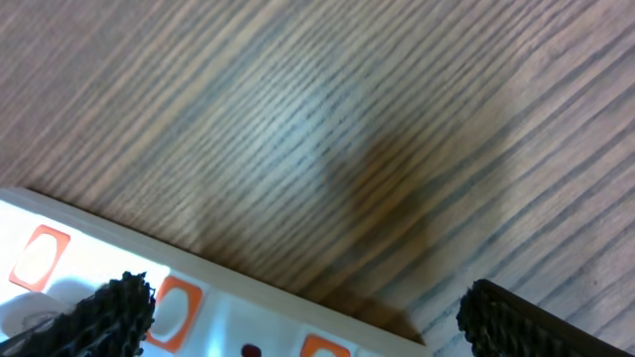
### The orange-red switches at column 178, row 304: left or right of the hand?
Confirmed: left.

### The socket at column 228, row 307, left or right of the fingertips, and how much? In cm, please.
Should be 2.9 cm left.

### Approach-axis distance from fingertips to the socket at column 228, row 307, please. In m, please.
The socket at column 228, row 307 is 0.009 m ahead.

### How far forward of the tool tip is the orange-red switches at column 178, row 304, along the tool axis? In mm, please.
Looks like 10 mm.

